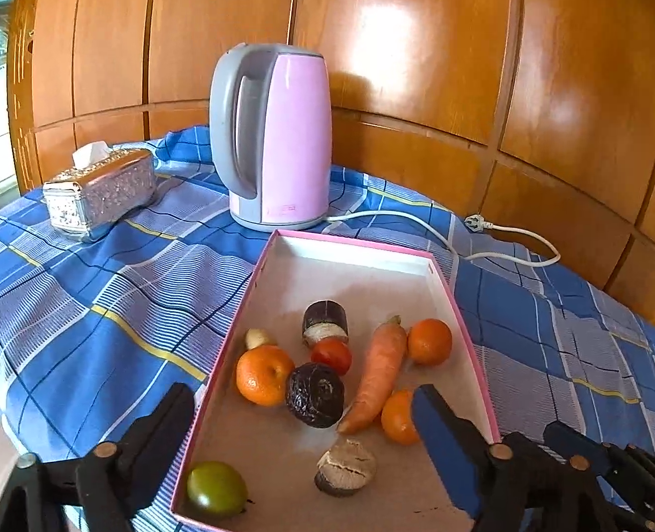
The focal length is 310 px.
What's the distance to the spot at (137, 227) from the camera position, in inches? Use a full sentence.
The camera sees the spot at (137, 227) at a depth of 15.2 in.
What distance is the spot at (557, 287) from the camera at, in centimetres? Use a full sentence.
The z-distance from the camera to the spot at (557, 287) is 42.5 cm.
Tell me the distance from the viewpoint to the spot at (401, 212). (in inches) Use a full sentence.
From where the picture was taken, the spot at (401, 212) is about 20.7 in away.
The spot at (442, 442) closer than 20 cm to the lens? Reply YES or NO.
YES
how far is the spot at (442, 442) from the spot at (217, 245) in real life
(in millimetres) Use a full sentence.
In the real scene, the spot at (217, 245) and the spot at (442, 442) are separated by 335 mm, point to point.
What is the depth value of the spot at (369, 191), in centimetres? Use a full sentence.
The camera is separated from the spot at (369, 191) by 54.1 cm.
